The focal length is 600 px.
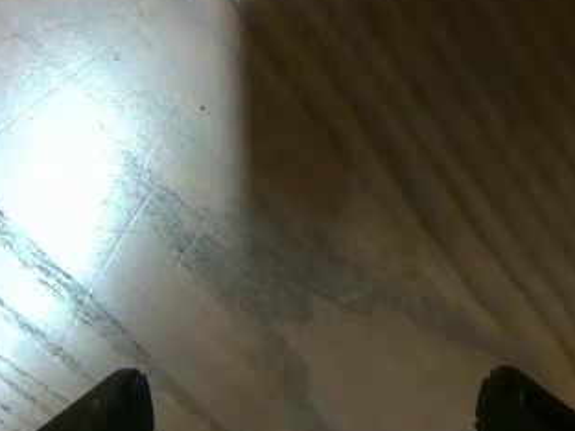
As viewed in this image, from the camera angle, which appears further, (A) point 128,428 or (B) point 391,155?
(B) point 391,155

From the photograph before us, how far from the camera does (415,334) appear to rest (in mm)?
160

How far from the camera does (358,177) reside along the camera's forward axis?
5.54 inches

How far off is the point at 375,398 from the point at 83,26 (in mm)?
121

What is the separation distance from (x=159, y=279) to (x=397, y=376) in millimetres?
70

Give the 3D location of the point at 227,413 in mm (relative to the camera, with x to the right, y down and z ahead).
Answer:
(-16, 54, 168)

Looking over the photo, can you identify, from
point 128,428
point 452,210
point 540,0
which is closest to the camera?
point 128,428

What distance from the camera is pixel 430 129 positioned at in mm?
136

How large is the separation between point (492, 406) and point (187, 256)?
8.2 cm

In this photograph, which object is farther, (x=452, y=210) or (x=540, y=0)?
(x=452, y=210)

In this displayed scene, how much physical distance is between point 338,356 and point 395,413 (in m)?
0.03

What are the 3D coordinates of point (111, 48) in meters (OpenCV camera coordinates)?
(-0.037, -0.035, 0.126)

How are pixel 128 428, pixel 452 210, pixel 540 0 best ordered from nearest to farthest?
pixel 128 428 < pixel 540 0 < pixel 452 210

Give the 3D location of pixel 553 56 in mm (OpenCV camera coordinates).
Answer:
(60, -36, 130)

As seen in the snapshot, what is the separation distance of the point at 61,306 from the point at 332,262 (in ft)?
0.22

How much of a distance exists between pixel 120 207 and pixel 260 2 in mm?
57

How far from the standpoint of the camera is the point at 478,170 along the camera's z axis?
0.463ft

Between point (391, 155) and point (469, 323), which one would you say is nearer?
point (391, 155)

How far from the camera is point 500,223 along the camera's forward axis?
14.7 centimetres

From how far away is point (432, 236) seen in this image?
0.486 ft

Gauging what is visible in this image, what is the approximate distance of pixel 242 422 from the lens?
0.17m

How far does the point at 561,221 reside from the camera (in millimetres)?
148

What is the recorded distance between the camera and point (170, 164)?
137 millimetres
